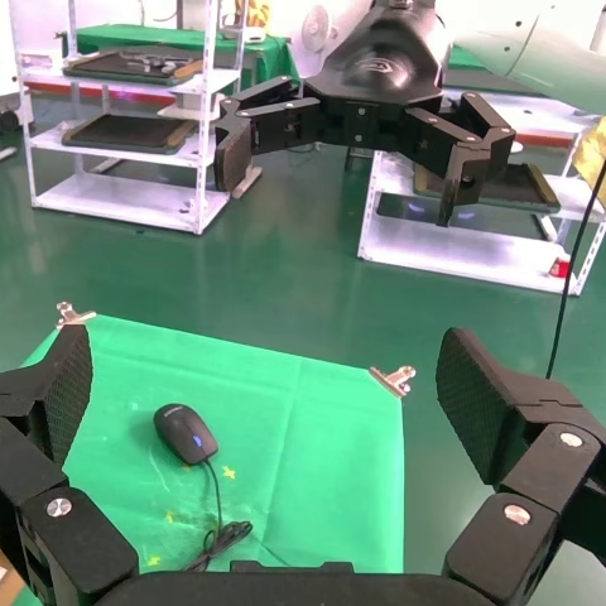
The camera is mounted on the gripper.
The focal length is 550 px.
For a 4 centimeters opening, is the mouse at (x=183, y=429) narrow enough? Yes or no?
No
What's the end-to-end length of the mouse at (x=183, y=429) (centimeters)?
Approximately 9.2 centimeters
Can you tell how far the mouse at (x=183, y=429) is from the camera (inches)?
Approximately 28.1 inches
